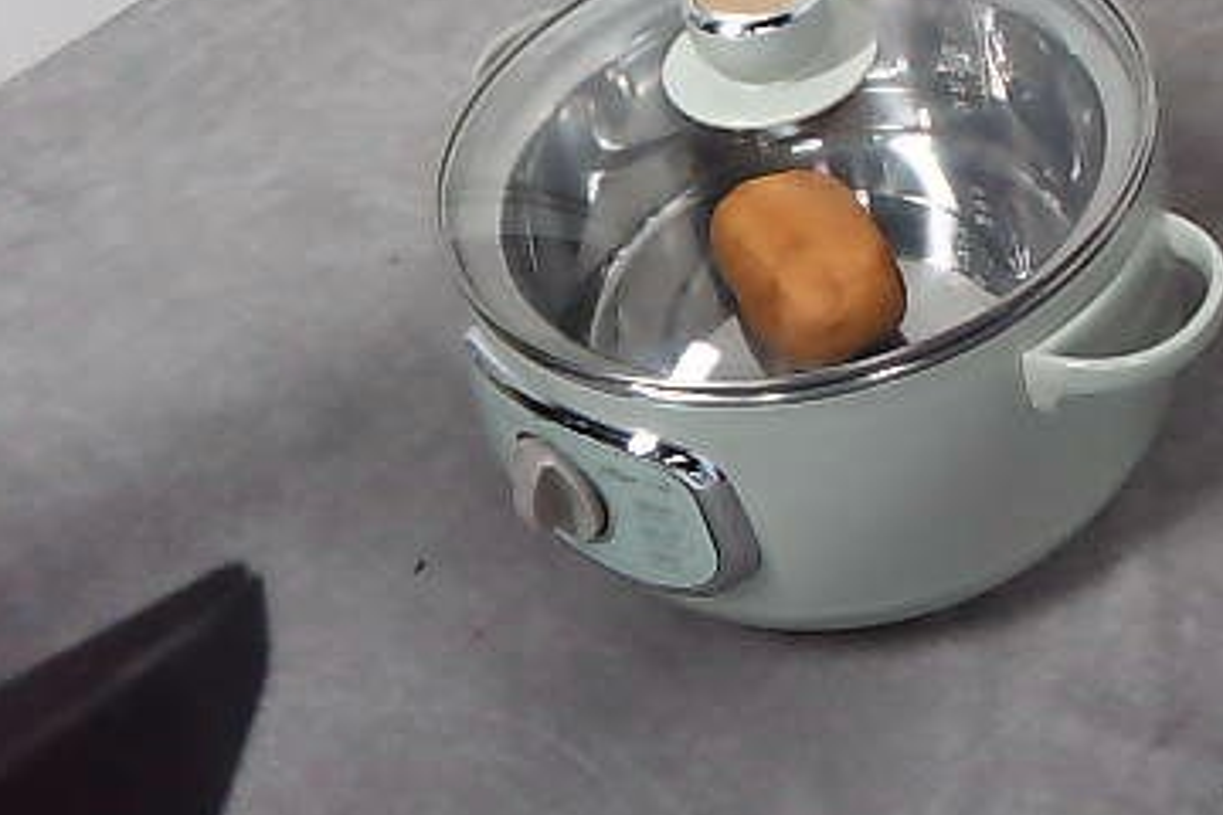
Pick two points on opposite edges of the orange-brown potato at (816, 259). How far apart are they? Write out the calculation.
Actual size ≈ 5.5 cm
Edges: (738, 299), (878, 229)
Apparent size = √((878 - 738)² + (299 - 229)²) = 157 px
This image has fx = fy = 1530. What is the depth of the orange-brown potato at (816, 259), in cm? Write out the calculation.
Distance from the camera = focal length · actual size / apparent size = 1530 · 5.5 / 157 = 53.6 cm
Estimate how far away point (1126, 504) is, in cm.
54.0
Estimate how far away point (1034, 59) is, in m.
0.550
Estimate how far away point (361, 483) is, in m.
0.611
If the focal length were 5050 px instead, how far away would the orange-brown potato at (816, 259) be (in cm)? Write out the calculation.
Distance from the camera = focal length · actual size / apparent size = 5050 · 5.5 / 157 = 176.9 cm
